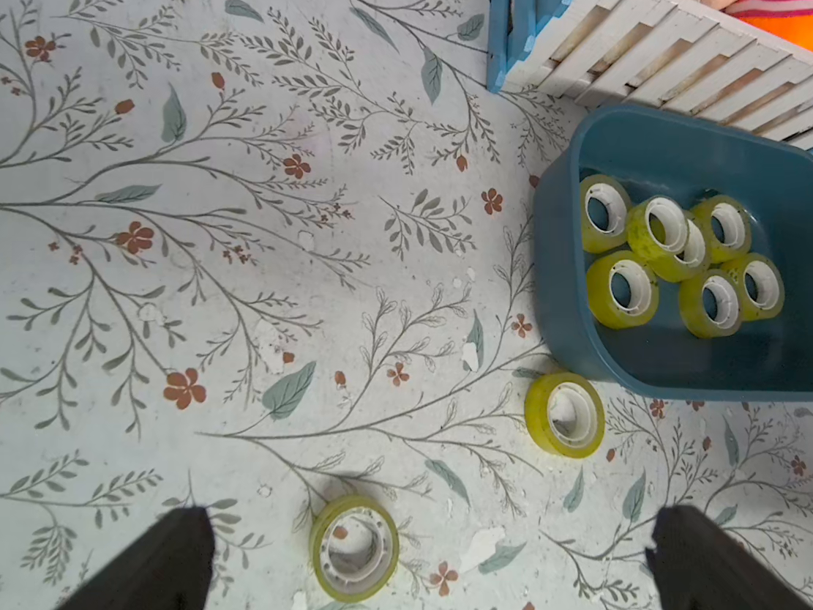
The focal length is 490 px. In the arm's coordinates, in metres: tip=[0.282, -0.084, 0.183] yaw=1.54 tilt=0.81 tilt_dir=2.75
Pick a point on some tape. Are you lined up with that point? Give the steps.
Tape: at (356, 531)
Spot straight below the gripper: (327, 451)
Offset right in the image: about 0.017 m
Offset up in the image: about -0.037 m
Image right, in the arm's axes = (cos(yaw), sin(yaw)) = (cos(1.54), sin(1.54)) = (0.031, 1.000)
Image up, in the arm's axes = (-sin(yaw), cos(yaw)) = (-1.000, 0.031)
Move = offset right * image right + offset up * image up = 0.017 * (0.031, 1.000) + (-0.037) * (-1.000, 0.031) = (0.038, 0.016) m
New position = tip + move = (0.282, -0.084) + (0.038, 0.016) = (0.320, -0.068) m
Length of the move = sqrt(0.038^2 + 0.016^2) = 0.041 m
Lined up (within 0.02 m)? 0.041 >= 0.02, so no
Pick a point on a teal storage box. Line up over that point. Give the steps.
Teal storage box: at (804, 354)
Spot straight below the gripper: (327, 451)
Offset right in the image: about 0.354 m
Offset up in the image: about 0.055 m
Image right, in the arm's axes = (cos(yaw), sin(yaw)) = (cos(1.54), sin(1.54)) = (0.031, 1.000)
Image up, in the arm's axes = (-sin(yaw), cos(yaw)) = (-1.000, 0.031)
Move = offset right * image right + offset up * image up = 0.354 * (0.031, 1.000) + 0.055 * (-1.000, 0.031) = (-0.044, 0.356) m
New position = tip + move = (0.282, -0.084) + (-0.044, 0.356) = (0.238, 0.272) m
Length of the move = sqrt((-0.044)^2 + 0.356^2) = 0.359 m
Already lined up (within 0.02 m)? 0.359 >= 0.02, so no
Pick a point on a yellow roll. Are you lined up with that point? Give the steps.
Yellow roll: at (619, 315)
Spot straight below the gripper: (327, 451)
Offset right in the image: about 0.188 m
Offset up in the image: about 0.076 m
Image right, in the arm's axes = (cos(yaw), sin(yaw)) = (cos(1.54), sin(1.54)) = (0.031, 1.000)
Image up, in the arm's axes = (-sin(yaw), cos(yaw)) = (-1.000, 0.031)
Move = offset right * image right + offset up * image up = 0.188 * (0.031, 1.000) + 0.076 * (-1.000, 0.031) = (-0.070, 0.190) m
New position = tip + move = (0.282, -0.084) + (-0.070, 0.190) = (0.212, 0.106) m
Length of the move = sqrt((-0.070)^2 + 0.190^2) = 0.202 m
Lined up (within 0.02 m)? 0.202 >= 0.02, so no
